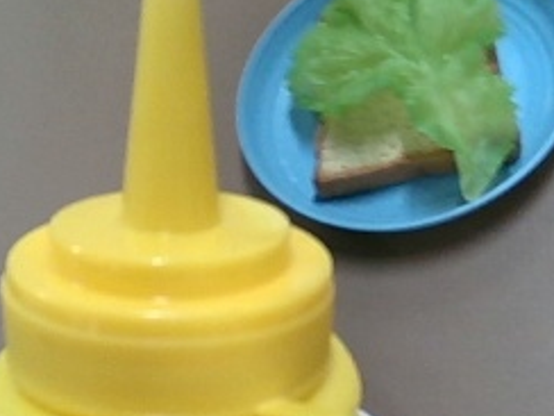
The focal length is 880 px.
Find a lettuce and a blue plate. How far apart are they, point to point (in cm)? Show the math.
Lettuce: pixel (407, 32), depth ≈ 47.8 cm
Blue plate: pixel (543, 48), depth ≈ 47.0 cm
Difference in the image plane ≈ 7.3 cm
Depth difference = 47.8 − 47.0 = 0.8 cm
Straight-line distance = √(difference in the image plane² + depth difference²) = √(7.3² + 0.8²) = 7.3 cm
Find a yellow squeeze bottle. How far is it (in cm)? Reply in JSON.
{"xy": [169, 305], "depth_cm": 9.4}
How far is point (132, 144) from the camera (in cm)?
9.9
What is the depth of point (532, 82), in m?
0.468
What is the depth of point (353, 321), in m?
0.471
